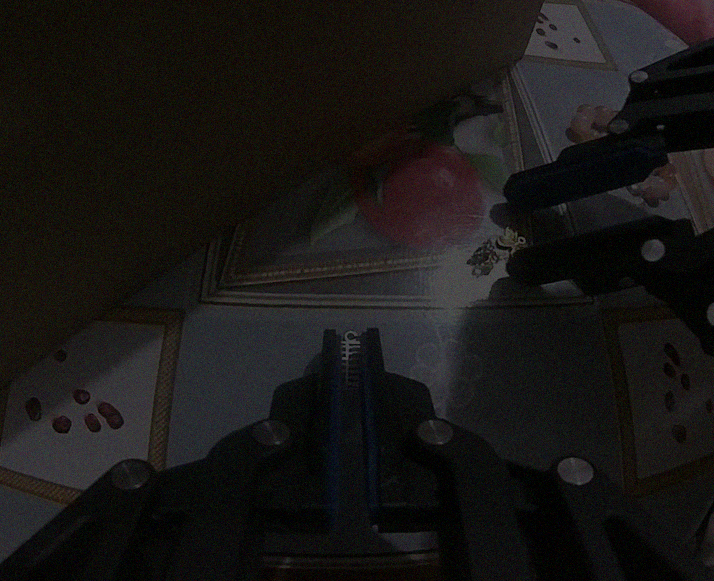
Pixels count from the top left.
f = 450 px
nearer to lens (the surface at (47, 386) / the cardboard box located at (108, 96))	the cardboard box located at (108, 96)
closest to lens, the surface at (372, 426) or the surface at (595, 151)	the surface at (372, 426)
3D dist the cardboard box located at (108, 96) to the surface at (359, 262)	9.3 cm
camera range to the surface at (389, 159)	16.4 cm
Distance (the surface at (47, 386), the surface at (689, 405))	22.1 cm
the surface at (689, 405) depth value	12.9 cm
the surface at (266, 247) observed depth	14.5 cm
